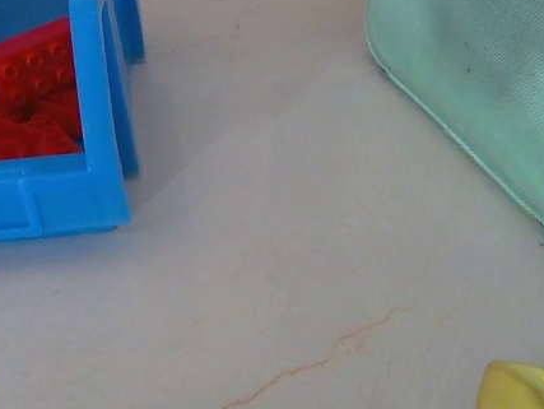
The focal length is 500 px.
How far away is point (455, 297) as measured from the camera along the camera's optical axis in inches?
8.96

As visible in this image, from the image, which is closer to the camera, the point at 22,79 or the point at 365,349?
the point at 365,349

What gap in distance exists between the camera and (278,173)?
285mm

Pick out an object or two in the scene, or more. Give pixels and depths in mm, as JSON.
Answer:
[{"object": "mint-green case", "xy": [510, 65], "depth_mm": 251}]

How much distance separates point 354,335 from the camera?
0.21 metres

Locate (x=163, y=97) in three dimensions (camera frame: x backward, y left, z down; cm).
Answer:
(-34.1, 7.5, -7.4)

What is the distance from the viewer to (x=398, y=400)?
19.2cm

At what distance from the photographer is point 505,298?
0.748ft

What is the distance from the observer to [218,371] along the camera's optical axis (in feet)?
0.65

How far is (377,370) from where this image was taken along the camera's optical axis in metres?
0.20

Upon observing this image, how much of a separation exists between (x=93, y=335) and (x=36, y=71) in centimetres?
16.1

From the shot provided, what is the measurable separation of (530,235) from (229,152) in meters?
0.16

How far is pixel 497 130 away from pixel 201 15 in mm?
275

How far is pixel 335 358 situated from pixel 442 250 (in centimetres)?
8.1

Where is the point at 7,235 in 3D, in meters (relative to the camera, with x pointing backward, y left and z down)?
(-0.216, 0.120, 0.014)

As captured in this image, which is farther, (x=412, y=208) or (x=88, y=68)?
(x=412, y=208)

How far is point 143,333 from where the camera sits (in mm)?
209
